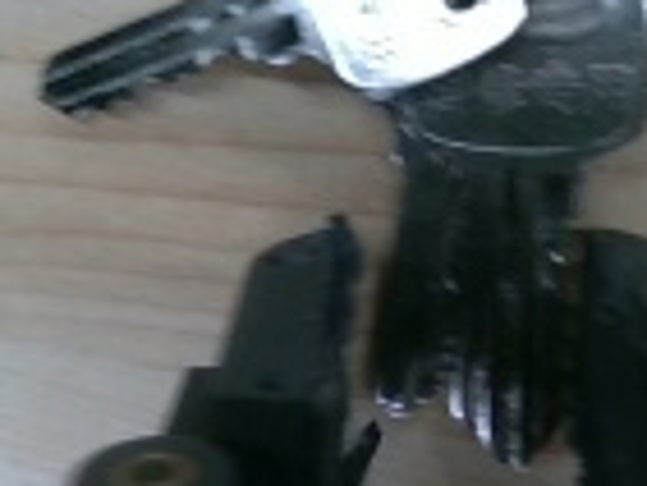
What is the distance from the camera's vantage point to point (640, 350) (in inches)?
2.94

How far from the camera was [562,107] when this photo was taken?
0.08 metres

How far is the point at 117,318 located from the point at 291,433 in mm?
47

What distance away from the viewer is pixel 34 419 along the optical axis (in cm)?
11.7

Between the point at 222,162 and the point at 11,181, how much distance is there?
0.078 feet

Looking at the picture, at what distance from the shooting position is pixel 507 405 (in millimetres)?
90

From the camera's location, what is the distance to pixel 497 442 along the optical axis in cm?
10.2

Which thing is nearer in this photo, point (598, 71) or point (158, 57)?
point (598, 71)

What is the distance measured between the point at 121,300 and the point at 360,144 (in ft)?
0.11

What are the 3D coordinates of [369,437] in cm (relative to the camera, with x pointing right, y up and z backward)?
(0.5, -2.2, -11.2)

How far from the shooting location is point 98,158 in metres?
0.11

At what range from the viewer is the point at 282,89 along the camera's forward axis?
10.7 cm

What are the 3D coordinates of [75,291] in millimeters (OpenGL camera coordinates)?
(-28, -5, -114)

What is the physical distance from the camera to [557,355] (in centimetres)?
8.9

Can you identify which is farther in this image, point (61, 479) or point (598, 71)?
point (61, 479)

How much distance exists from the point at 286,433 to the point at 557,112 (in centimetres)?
3.5

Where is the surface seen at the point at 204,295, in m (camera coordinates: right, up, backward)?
(-0.013, -0.006, -0.112)

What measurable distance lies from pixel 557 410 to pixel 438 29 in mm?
36

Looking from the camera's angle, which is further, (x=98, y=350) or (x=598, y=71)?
(x=98, y=350)

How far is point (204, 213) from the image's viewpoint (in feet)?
0.36
